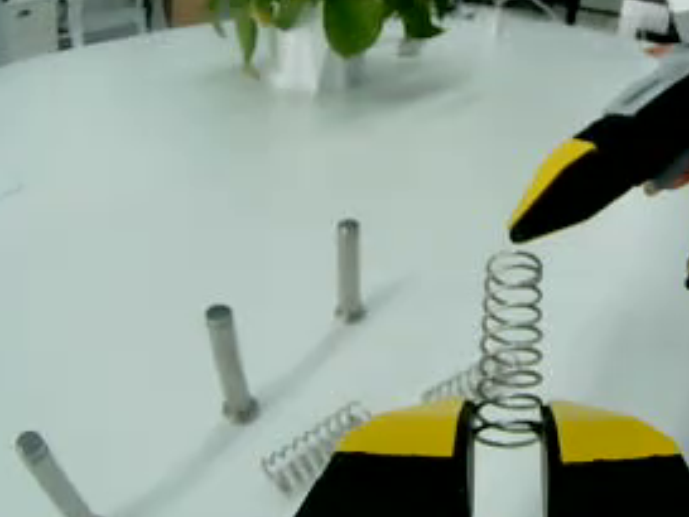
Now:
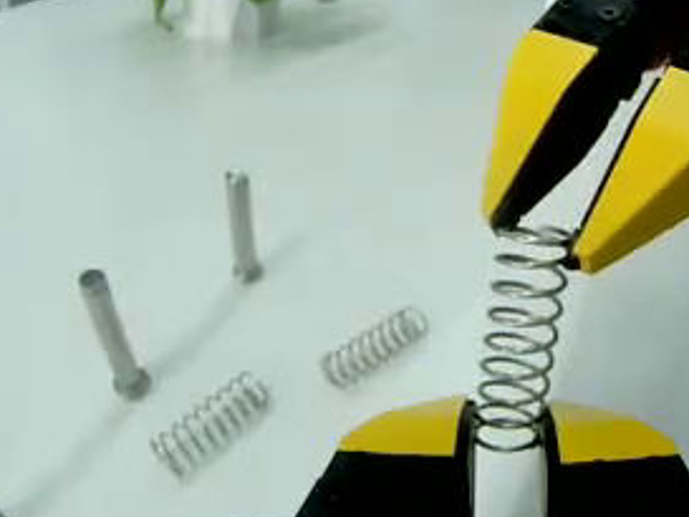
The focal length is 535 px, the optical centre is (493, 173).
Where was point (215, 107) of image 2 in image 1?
[309, 156]
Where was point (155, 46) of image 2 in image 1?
[244, 92]
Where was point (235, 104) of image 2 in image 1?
[328, 154]
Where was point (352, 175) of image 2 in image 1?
[444, 226]
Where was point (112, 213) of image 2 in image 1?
[214, 251]
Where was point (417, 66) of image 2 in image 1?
[499, 123]
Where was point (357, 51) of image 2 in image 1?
[441, 106]
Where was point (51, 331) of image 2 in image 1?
[157, 356]
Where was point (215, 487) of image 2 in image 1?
hidden
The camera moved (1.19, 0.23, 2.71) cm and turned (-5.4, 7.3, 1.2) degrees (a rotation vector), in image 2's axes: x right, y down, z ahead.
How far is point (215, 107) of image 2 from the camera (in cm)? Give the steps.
In image 1: (309, 156)
Lens distortion: too large to triangulate
Depth ≈ 42.4 cm
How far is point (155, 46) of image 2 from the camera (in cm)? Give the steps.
In image 1: (244, 92)
Lens distortion: too large to triangulate
Depth ≈ 55.3 cm
